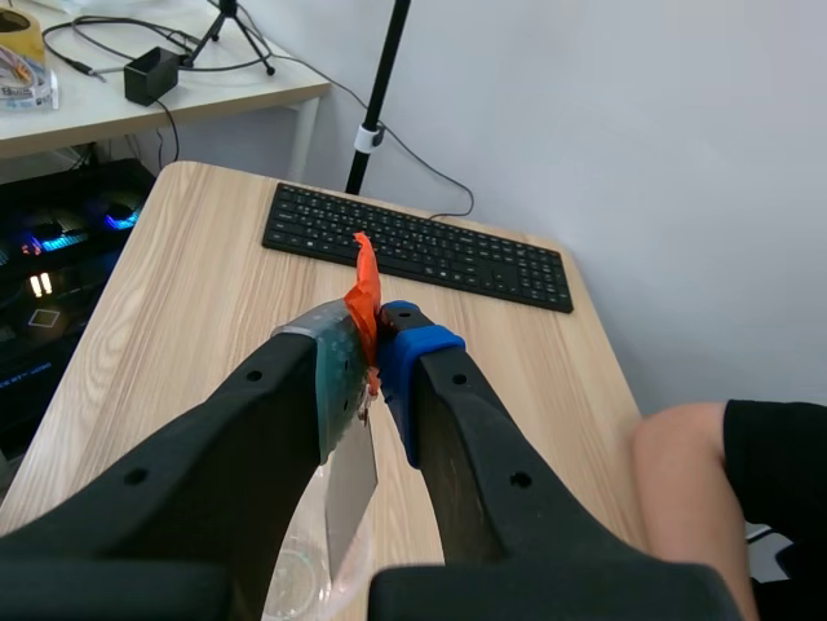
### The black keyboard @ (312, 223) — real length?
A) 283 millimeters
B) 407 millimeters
B

